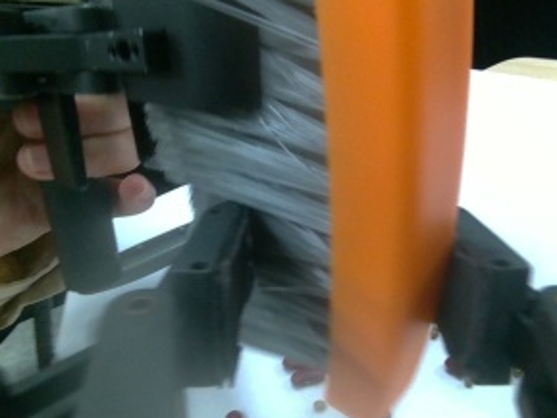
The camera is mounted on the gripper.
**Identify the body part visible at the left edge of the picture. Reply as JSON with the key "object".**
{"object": "human hand"}

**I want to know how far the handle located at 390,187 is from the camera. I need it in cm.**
7.5 cm

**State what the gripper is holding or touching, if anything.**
The gripper is holding an orange brush with grey bristles.

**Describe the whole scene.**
A close, blurry view shows black gripper parts around an orange brush with grey bristles, above a white surface. Small reddish and tan bits are scattered on the surface below. A person's hand is visible on the left, by a black handle-like part.

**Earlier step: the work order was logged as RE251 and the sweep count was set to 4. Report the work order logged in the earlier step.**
Work order RE251

